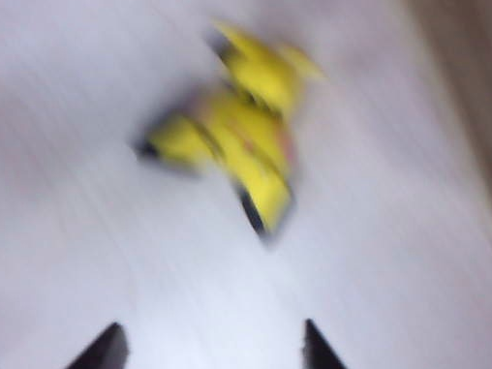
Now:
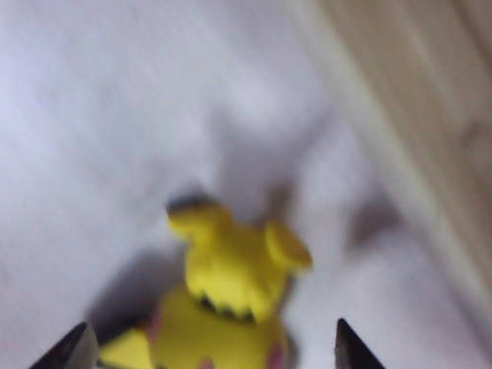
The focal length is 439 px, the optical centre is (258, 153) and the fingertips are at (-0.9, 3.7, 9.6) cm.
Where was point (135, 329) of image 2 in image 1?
[181, 115]
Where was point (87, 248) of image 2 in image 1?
[144, 69]
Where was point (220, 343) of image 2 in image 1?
[256, 125]
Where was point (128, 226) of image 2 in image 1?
[178, 54]
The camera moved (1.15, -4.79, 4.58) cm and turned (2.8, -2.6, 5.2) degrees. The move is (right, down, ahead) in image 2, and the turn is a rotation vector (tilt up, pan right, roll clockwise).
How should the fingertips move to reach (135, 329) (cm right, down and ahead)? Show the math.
In image 1: (181, 115)
Lens distortion: small
Corrected for the turn = (181, 115) rotated by (-2.8, 2.6, -5.2) degrees = (199, 143)
Disparity in y = 143 - 329 = -186 px
Pixels from centre = 143 - 153 = -10 px
Depth = (focal length * move down - pixels from centre * move ahead) / disparity = (439 * (-4.79) - (-10) * 4.58) / (-186) = (-2102.81 - (-45.8)) / (-186) = -2057.01 / (-186) = 11.1 cm
Right of the camera = (x - centre x) * depth / focal length = (135 - 258) * 11.1 / 439 = -3.1 cm
Down from the camera = (y - centre y) * depth / focal length = (329 - 153) * 11.1 / 439 = 4.5 cm
From the fingertips = (right, down, depth) - fingertips = (-3.1, 4.5, 11.1) - (-0.9, 3.7, 9.6) = (-2.2, 0.8, 1.5) cm
If I closed now, would that point be between the fingertips? maybe
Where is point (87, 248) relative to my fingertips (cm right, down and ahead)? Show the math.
In image 1: (144, 69)
Lens distortion: small
Corrected for the turn = (144, 69) rotated by (-2.8, 2.6, -5.2) degrees = (160, 101)
Disparity in y = 101 - 248 = -147 px
Pixels from centre = 101 - 153 = -52 px
Depth = (focal length * move down - pixels from centre * move ahead) / disparity = (439 * (-4.79) - (-52) * 4.58) / (-147) = (-2102.81 - (-238.16)) / (-147) = -1864.65 / (-147) = 12.7 cm
Right of the camera = (x - centre x) * depth / focal length = (87 - 258) * 12.7 / 439 = -4.9 cm
Down from the camera = (y - centre y) * depth / focal length = (248 - 153) * 12.7 / 439 = 2.7 cm
From the fingertips = (right, down, depth) - fingertips = (-4.9, 2.7, 12.7) - (-0.9, 3.7, 9.6) = (-4.0, -1.0, 3.1) cm
If I closed now, would that point be between the fingertips? no
